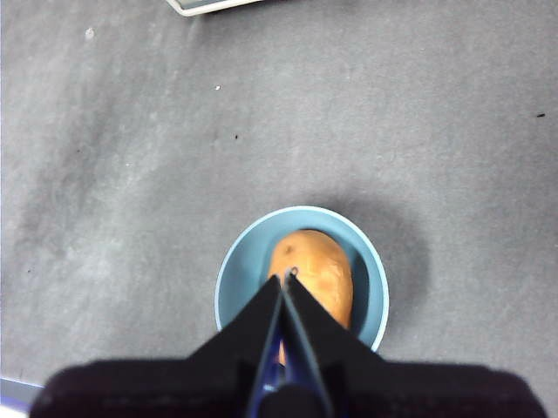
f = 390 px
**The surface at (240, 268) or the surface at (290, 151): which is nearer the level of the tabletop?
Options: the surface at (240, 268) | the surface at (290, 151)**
the surface at (290, 151)

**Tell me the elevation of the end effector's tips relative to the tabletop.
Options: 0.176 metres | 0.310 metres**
0.176 metres

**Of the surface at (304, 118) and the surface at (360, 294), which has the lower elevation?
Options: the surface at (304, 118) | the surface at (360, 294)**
the surface at (304, 118)

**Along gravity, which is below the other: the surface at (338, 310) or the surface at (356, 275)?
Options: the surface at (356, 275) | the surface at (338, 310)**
the surface at (356, 275)

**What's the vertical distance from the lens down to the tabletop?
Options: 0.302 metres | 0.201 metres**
0.302 metres

